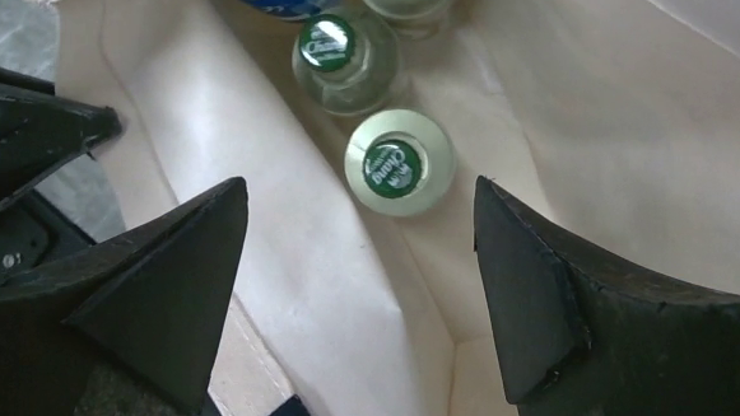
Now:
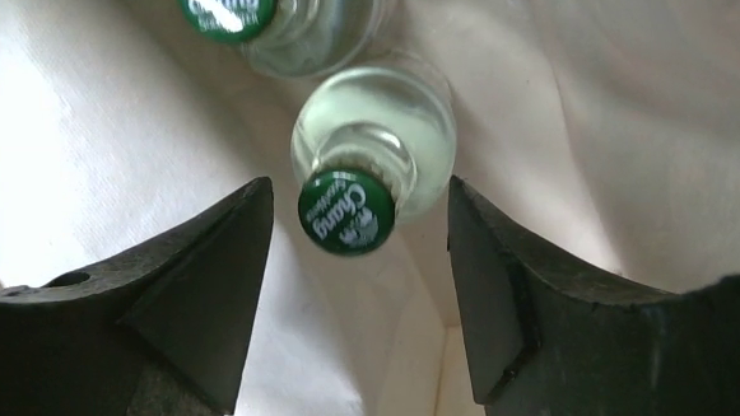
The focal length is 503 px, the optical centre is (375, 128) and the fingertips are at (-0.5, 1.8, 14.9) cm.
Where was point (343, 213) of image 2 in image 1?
[391, 166]
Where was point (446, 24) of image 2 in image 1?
[443, 98]
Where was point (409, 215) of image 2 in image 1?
[425, 200]
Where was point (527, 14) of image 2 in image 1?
[501, 89]
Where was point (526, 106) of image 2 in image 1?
[505, 155]
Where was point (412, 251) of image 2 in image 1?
[422, 275]
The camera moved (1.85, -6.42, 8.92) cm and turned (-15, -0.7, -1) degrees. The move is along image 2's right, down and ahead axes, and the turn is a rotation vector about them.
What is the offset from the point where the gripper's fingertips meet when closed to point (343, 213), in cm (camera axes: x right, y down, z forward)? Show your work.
In image 1: (391, 166)
Lens distortion: small
Without the rotation = (391, 166) rotated by (15, 0.7, 1) degrees = (398, 33)
Disparity in y = 33 − 213 = -180 px
Pixels from centre = 33 − 128 = -95 px
Depth = (focal length × move down − pixels from centre × move ahead) ÷ disparity = (503 × (-6.42) − (-95) × 8.92) ÷ (-180) = (-3229.26 − (-847.4)) ÷ (-180) = -2381.86 ÷ (-180) = 13.2 cm
Right of the camera = (x − centre x) × depth ÷ focal length = (343 − 375) × 13.2 ÷ 503 = -0.8 cm
Down from the camera = (y − centre y) × depth ÷ focal length = (213 − 128) × 13.2 ÷ 503 = 2.2 cm
Offset = (right, down, depth) − fingertips = (-0.8, 2.2, 13.2) − (-0.5, 1.8, 14.9) = (-0.3, 0.4, -1.7) cm
Would closing now pinch that exact spot? maybe
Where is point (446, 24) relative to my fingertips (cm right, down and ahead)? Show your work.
In image 1: (443, 98)
Lens distortion: small
Without the rotation = (443, 98) rotated by (15, 0.7, 1) degrees = (455, -38)
Disparity in y = -38 − 24 = -62 px
Pixels from centre = -38 − 128 = -166 px
Depth = (focal length × move down − pixels from centre × move ahead) ÷ disparity = (503 × (-6.42) − (-166) × 8.92) ÷ (-62) = (-3229.26 − (-1480.72)) ÷ (-62) = -1748.54 ÷ (-62) = 28.2 cm
Right of the camera = (x − centre x) × depth ÷ focal length = (446 − 375) × 28.2 ÷ 503 = 4.0 cm
Down from the camera = (y − centre y) × depth ÷ focal length = (24 − 128) × 28.2 ÷ 503 = -5.8 cm
Offset = (right, down, depth) − fingertips = (4.0, -5.8, 28.2) − (-0.5, 1.8, 14.9) = (4.5, -7.6, 13.3) cm
Would closing now pinch that exact spot? no
